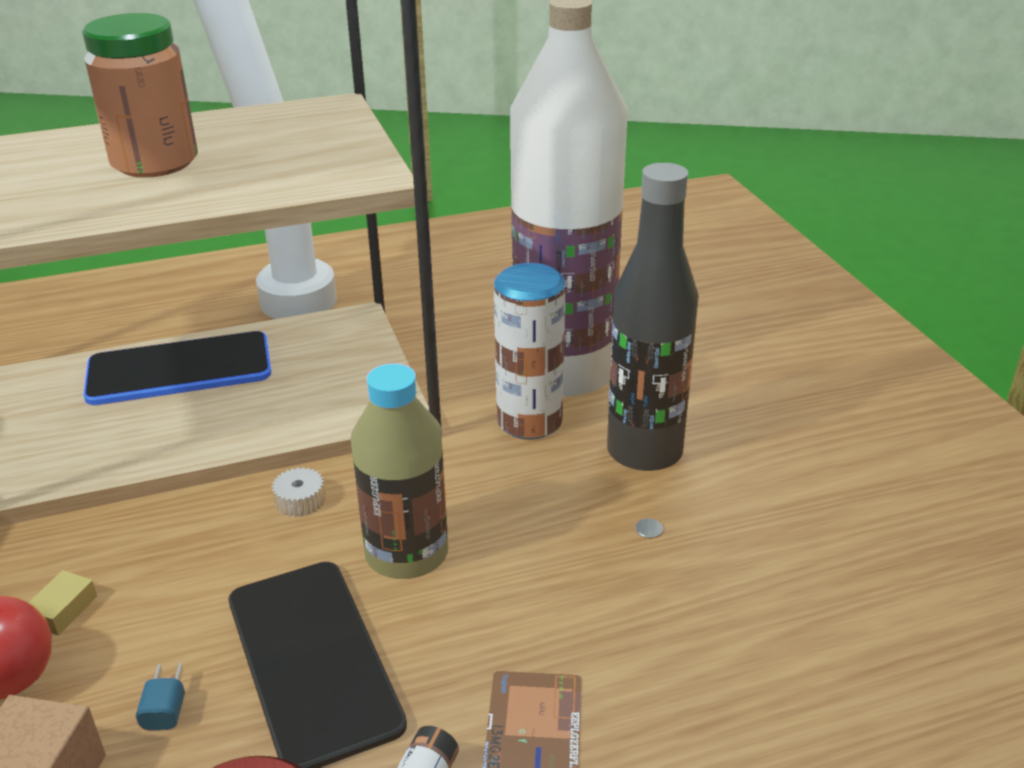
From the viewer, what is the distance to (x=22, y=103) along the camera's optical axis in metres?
3.873

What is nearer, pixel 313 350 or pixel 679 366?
pixel 679 366

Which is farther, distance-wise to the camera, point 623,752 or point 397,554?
point 397,554

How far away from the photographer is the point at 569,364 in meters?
0.890

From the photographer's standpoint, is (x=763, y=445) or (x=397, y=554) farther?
(x=763, y=445)

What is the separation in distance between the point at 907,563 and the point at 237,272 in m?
0.693

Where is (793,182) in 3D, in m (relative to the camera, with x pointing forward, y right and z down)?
(3.238, 0.842, -0.603)

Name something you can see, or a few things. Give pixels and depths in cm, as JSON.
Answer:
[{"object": "block", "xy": [64, 600], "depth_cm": 69.9}, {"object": "phone", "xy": [315, 667], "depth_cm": 66.0}]

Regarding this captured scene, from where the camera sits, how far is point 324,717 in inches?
24.78

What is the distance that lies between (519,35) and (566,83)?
9.645 feet

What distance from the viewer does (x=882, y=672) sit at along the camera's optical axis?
0.663 meters

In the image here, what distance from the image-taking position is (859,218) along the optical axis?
119.40 inches

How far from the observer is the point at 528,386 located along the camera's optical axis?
2.709ft

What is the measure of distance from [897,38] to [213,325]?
298.0 centimetres

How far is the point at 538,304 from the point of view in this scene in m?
0.786

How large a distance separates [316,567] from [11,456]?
276mm

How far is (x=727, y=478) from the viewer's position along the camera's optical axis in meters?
0.817

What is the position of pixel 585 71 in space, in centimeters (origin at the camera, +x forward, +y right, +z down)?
(77.4, 5.3, -22.3)
